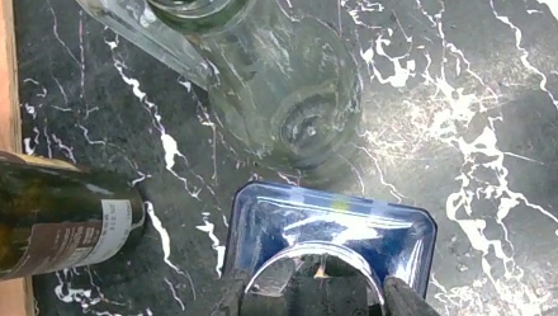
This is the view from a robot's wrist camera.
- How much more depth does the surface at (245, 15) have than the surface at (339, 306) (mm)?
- 39 mm
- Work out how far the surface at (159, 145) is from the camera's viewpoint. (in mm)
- 457 mm
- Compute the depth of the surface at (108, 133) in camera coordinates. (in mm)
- 466 mm
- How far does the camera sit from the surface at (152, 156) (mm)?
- 457 mm
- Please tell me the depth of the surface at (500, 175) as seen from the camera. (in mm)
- 407 mm
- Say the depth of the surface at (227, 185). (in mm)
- 445 mm
